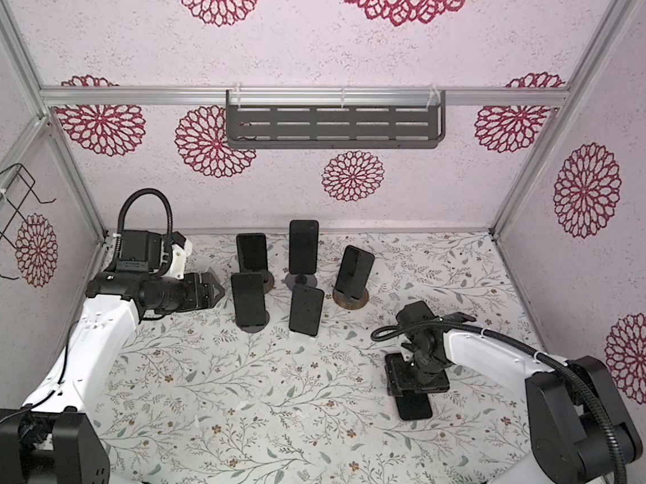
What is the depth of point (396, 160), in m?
1.11
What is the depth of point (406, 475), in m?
0.82
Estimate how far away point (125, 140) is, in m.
1.05
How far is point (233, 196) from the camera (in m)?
1.19
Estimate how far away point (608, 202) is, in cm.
87.7
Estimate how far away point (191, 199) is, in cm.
119.5
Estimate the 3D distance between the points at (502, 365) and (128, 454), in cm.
70.9
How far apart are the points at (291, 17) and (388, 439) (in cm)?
87.4
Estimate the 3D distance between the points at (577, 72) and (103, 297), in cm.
105.6
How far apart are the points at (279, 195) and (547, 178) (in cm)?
69.5
